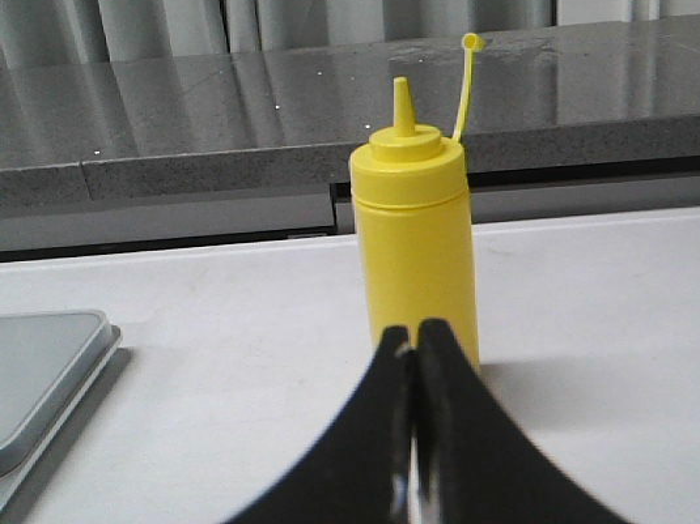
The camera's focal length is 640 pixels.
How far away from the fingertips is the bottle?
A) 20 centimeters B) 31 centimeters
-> A) 20 centimeters
